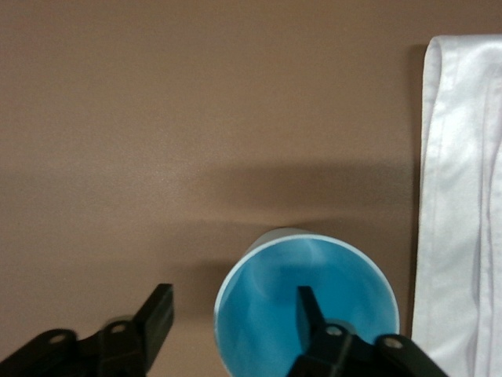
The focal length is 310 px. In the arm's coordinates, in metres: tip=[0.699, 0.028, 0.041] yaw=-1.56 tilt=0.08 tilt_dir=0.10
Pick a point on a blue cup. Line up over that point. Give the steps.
Blue cup: pixel (255, 306)
Where the gripper would land: (234, 307)
Error right in the picture ≈ 0.012 m
Error up in the picture ≈ -0.011 m
Picture right, in the arm's axes = (cos(yaw), sin(yaw)) = (cos(-1.56), sin(-1.56)) = (0.011, -1.000)
Picture up, in the arm's axes = (-sin(yaw), cos(yaw)) = (1.000, 0.011)
Move = error right · picture right + error up · picture up = 0.012 · (0.011, -1.000) + (-0.011) · (1.000, 0.011) = (-0.011, -0.012) m
Goal = tip + move = (0.699, 0.028) + (-0.011, -0.012) = (0.688, 0.016) m
Distance to move = √((-0.011)² + (-0.012)²) = 0.016 m
Lined up before moving (within 0.02 m)? 0.016 < 0.02, so yes
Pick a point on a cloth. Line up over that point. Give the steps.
Cloth: pixel (457, 316)
Where the gripper would land: (234, 307)
Error right in the picture ≈ 0.149 m
Error up in the picture ≈ -0.024 m
Picture right, in the arm's axes = (cos(yaw), sin(yaw)) = (cos(-1.56), sin(-1.56)) = (0.011, -1.000)
Picture up, in the arm's axes = (-sin(yaw), cos(yaw)) = (1.000, 0.011)
Move = error right · picture right + error up · picture up = 0.149 · (0.011, -1.000) + (-0.024) · (1.000, 0.011) = (-0.022, -0.149) m
Goal = tip + move = (0.699, 0.028) + (-0.022, -0.149) = (0.677, -0.121) m
Distance to move = √((-0.022)² + (-0.149)²) = 0.151 m
Lined up before moving (within 0.02 m)? 0.151 ≥ 0.02, so no
